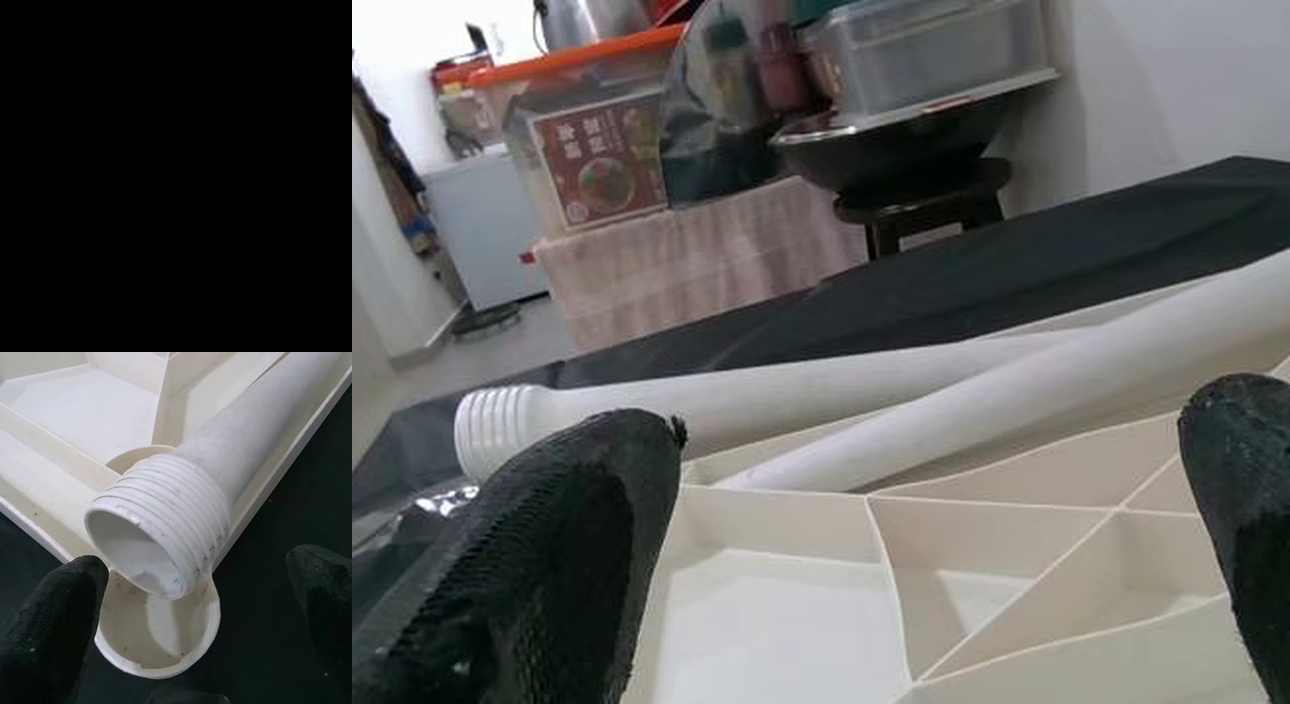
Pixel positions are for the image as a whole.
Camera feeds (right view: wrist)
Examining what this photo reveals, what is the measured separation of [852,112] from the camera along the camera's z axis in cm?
104.0

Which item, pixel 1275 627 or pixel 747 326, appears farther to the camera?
pixel 747 326

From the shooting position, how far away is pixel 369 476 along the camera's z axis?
53.9 centimetres

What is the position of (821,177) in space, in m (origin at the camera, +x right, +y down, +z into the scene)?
(0.003, -0.234, 1.085)

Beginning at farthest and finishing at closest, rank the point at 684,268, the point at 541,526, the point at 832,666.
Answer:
the point at 684,268 → the point at 832,666 → the point at 541,526

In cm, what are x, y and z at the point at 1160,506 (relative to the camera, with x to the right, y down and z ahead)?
(12.0, 5.4, 27.7)

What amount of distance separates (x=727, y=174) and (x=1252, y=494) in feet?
4.194

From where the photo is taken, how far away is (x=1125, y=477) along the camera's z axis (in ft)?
0.976

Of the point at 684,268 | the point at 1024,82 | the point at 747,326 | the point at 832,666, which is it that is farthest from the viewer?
the point at 684,268

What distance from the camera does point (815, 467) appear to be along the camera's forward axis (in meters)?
0.336

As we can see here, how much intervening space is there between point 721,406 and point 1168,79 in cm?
68.5

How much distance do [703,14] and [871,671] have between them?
119.0 cm

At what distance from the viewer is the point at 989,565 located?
11.22 inches

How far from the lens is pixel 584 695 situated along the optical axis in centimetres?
7.6

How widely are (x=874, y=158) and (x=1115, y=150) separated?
29.5 cm

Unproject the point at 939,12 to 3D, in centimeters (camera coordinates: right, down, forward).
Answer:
(14.4, -40.6, 95.0)

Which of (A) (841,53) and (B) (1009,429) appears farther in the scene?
(A) (841,53)

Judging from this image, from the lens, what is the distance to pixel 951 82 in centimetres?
98.1

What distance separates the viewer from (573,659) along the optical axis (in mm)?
74

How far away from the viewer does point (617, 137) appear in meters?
1.269

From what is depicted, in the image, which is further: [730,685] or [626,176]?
[626,176]

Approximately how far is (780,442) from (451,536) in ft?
0.963

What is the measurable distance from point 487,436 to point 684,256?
3.225ft
